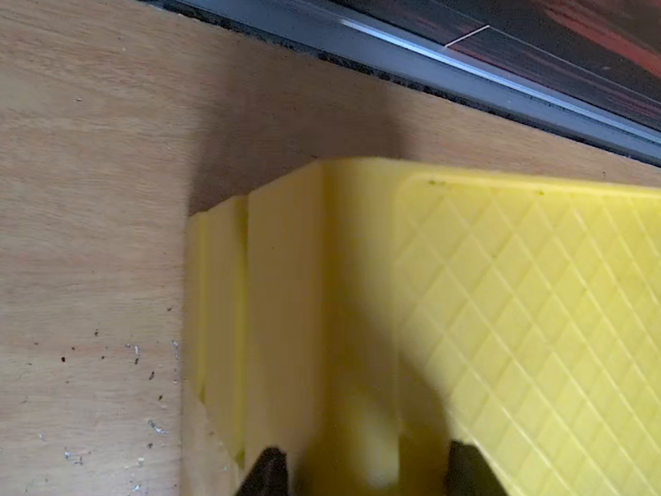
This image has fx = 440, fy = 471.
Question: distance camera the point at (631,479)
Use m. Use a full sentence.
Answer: The distance from the camera to the point at (631,479) is 0.115 m.

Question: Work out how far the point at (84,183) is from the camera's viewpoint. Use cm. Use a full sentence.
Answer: In this image, the depth of the point at (84,183) is roughly 25.9 cm.

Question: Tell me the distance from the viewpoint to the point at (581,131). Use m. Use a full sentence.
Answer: The range from the camera to the point at (581,131) is 0.451 m.

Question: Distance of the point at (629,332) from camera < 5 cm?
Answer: No.

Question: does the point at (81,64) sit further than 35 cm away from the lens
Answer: No.

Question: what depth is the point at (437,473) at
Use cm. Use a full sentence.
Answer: Looking through the camera, the point at (437,473) is about 8.7 cm away.

